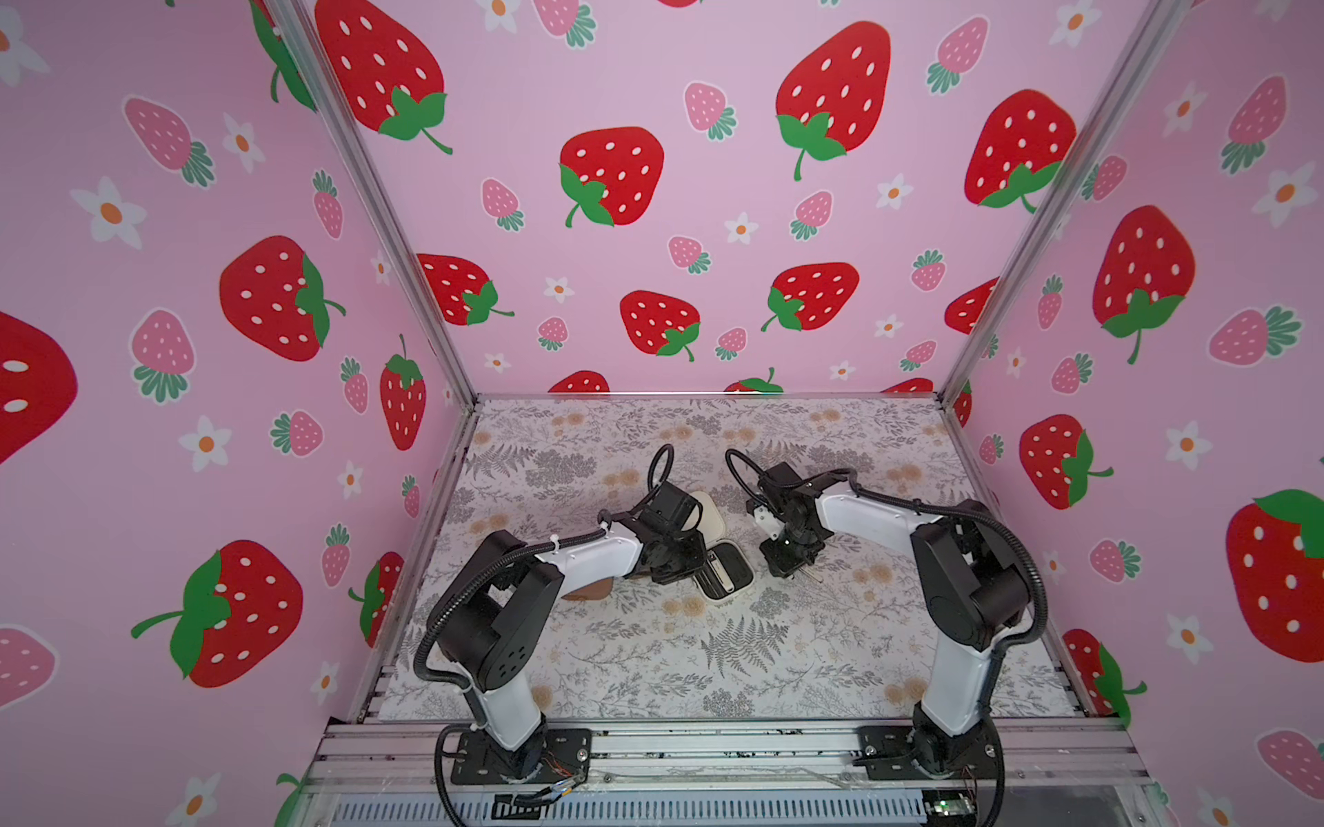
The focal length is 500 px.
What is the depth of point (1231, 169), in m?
0.618
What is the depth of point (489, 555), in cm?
50.3
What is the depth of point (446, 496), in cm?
107.7
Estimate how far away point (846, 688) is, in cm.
81.5
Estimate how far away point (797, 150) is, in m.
0.848
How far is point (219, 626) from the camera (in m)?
0.600
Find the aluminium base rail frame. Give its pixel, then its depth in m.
(391, 773), 0.737 m
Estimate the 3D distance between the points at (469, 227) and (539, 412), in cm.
42.5
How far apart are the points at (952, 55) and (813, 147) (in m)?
0.221
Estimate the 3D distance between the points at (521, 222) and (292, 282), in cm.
38.6
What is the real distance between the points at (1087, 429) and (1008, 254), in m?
0.382
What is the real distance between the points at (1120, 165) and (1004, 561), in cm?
71.4
